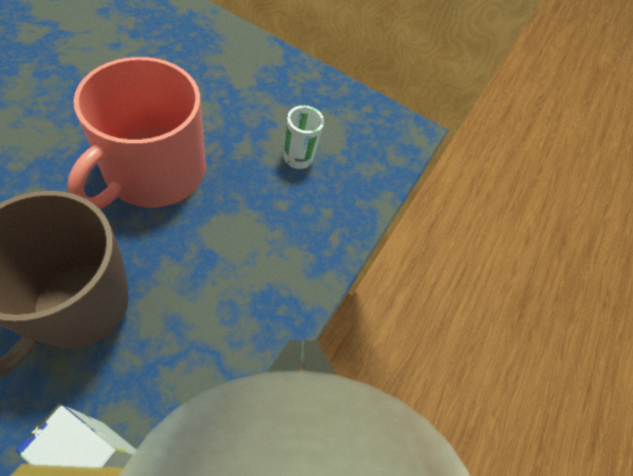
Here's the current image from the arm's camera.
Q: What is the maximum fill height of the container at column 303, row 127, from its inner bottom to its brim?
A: 4.4 cm
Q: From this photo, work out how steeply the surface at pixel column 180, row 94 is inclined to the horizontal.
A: 90°
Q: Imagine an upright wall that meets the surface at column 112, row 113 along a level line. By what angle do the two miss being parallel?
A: 0°
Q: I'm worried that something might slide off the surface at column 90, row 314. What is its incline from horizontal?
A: 87°
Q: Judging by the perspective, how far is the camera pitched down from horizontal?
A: 60°
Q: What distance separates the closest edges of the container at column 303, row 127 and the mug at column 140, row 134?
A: 6.9 cm
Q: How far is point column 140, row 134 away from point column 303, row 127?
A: 14.5 cm
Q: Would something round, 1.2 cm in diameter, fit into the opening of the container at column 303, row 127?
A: yes
